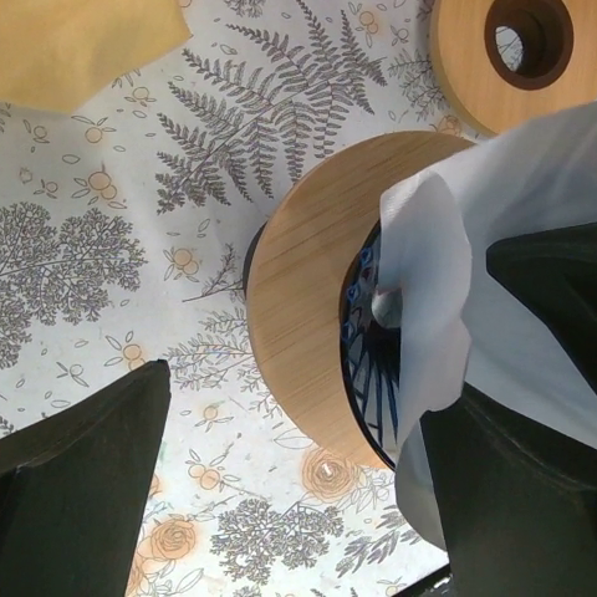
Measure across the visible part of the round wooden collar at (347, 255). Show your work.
True span: about 10.2 cm
Endpoints: (300, 430), (380, 136)
Span in pixels = sqrt((380 - 300)^2 + (430 - 136)^2) = 305 px
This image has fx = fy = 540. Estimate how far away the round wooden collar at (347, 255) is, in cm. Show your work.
Distance = focal length * true span / span in pixels = 540 * 10.2 / 305 = 18.1 cm
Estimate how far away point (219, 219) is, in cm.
30.7
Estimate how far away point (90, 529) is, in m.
0.094
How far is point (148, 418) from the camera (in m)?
0.130
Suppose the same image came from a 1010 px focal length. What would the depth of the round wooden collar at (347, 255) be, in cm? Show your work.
Distance = focal length * true span / span in pixels = 1010 * 10.2 / 305 = 33.8 cm
